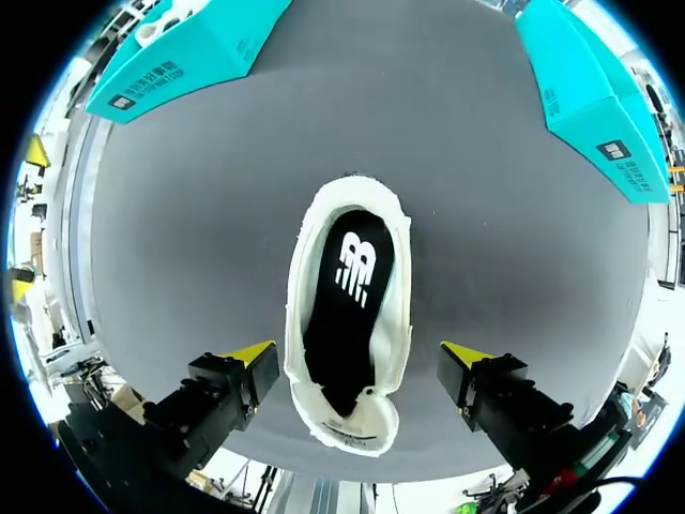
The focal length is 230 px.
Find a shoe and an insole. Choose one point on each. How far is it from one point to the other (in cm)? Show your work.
Shoe: at (348, 329), depth ≈ 19.0 cm
Insole: at (358, 259), depth ≈ 18.0 cm
Gap in the image plane ≈ 6.1 cm
Depth gap = 19.0 − 18.0 = 1.0 cm
Total distance = √(gap in the image plane² + depth gap²) = √(6.1² + 1.0²) = 6.2 cm
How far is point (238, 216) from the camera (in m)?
0.220
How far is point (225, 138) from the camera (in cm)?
20.6
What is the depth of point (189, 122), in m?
0.202
